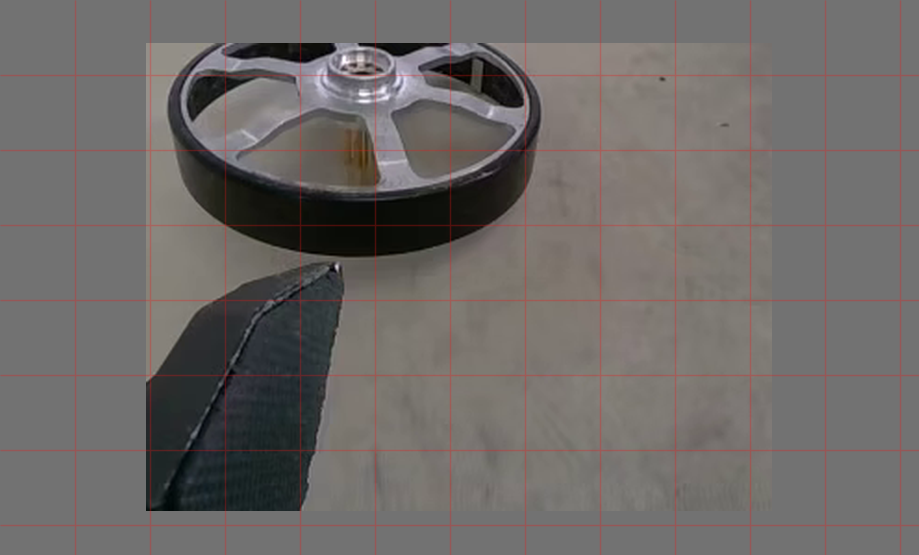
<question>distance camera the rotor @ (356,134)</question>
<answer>155 mm.</answer>
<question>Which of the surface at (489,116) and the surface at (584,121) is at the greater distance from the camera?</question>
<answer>The surface at (584,121).</answer>
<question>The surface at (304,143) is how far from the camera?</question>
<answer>159 mm.</answer>
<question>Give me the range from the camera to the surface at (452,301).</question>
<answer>156 mm.</answer>
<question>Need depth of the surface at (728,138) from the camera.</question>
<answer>173 mm.</answer>
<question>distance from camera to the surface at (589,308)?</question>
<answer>150 mm.</answer>
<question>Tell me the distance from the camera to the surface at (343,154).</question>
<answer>157 mm.</answer>
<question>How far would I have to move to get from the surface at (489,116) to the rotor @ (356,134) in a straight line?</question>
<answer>29 mm.</answer>
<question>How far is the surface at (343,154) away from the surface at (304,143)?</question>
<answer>9 mm.</answer>
